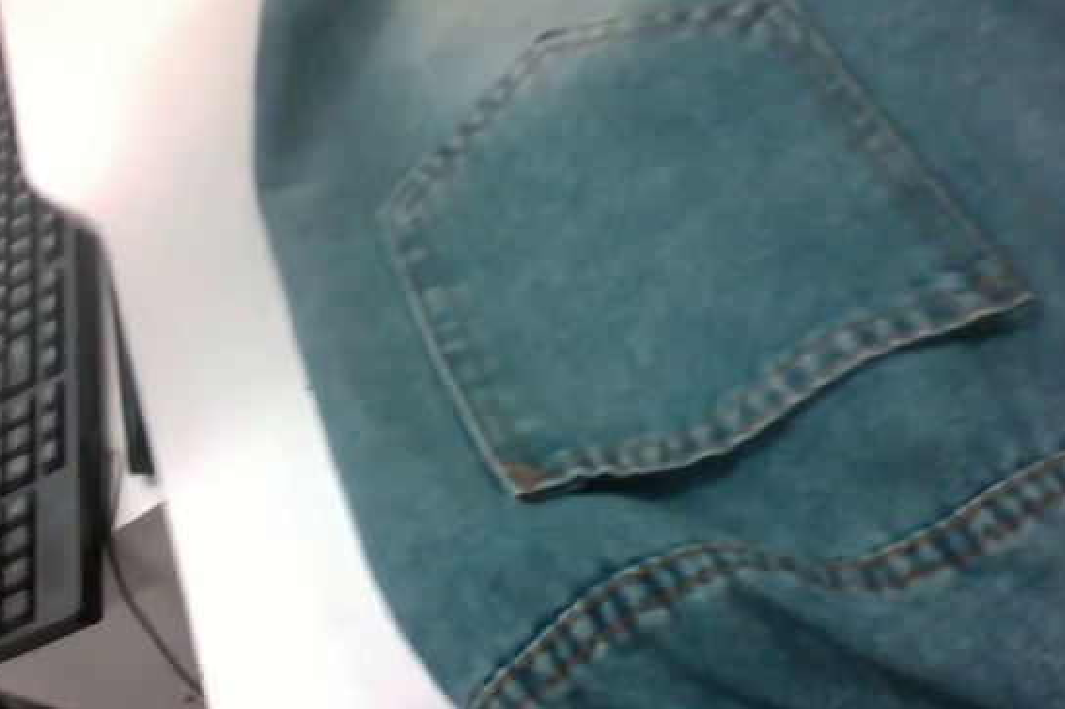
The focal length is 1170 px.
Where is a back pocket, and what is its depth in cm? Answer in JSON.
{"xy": [673, 228], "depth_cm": 27.5}
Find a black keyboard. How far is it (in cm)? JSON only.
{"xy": [2, 438], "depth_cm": 65.4}
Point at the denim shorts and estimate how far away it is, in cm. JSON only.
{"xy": [712, 300], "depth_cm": 26.1}
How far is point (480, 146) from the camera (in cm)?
31.8
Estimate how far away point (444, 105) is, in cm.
32.7
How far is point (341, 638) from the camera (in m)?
0.272
